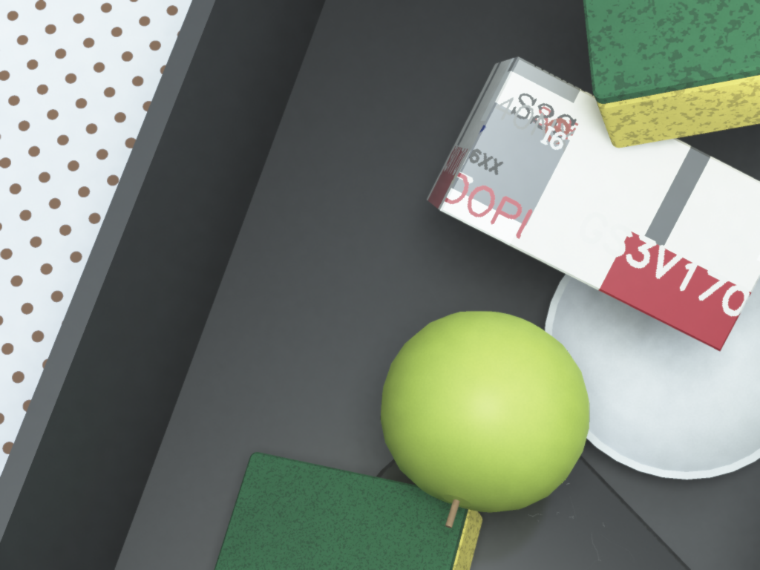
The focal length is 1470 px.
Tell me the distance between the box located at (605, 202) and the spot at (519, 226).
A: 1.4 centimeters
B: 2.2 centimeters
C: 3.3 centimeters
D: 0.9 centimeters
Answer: C
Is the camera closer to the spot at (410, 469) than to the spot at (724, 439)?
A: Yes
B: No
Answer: A
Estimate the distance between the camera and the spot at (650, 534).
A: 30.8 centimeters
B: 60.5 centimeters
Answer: B
